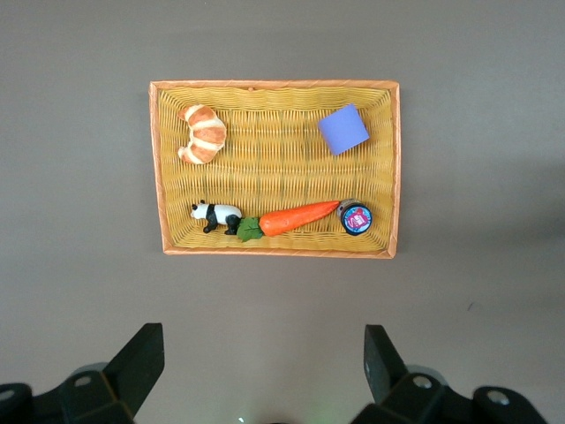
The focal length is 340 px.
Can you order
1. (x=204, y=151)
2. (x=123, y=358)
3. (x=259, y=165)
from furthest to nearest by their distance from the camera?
(x=259, y=165) → (x=204, y=151) → (x=123, y=358)

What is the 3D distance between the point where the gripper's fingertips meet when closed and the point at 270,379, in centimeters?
58.6

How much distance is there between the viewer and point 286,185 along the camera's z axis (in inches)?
24.21

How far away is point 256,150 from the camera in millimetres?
609

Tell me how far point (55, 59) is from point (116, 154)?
0.193 m

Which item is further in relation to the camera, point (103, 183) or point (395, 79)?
point (103, 183)

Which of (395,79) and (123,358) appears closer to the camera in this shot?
(123,358)

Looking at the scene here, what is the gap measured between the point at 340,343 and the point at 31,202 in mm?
651

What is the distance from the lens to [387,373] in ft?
0.380

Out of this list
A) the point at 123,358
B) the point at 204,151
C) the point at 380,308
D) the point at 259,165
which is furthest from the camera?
the point at 380,308

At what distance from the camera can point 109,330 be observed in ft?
2.237

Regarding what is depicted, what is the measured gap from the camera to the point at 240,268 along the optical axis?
650mm

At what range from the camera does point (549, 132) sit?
588 mm

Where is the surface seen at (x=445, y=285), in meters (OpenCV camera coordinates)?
(0.301, 0.131, 0.640)

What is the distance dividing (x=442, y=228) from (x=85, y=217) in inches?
26.32

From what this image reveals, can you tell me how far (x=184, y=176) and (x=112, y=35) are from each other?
271 millimetres

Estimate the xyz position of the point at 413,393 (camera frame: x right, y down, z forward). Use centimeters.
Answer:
(3.7, 5.2, 9.9)

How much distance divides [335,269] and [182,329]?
1.066 feet

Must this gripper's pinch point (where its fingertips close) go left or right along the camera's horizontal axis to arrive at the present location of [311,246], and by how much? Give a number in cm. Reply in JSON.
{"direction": "right", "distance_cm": 5.4}

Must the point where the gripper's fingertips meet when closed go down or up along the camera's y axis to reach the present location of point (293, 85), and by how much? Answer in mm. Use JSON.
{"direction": "up", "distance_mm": 267}

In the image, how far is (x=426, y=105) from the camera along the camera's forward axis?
1.932ft

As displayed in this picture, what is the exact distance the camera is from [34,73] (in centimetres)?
60.6

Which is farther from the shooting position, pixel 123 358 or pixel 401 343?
pixel 401 343

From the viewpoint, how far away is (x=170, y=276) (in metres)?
0.658

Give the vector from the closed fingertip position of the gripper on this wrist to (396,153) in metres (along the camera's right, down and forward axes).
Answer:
(0.186, -0.161, 0.374)

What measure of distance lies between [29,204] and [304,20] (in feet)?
1.993

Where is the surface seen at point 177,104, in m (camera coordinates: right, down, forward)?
(-0.186, -0.190, 0.584)
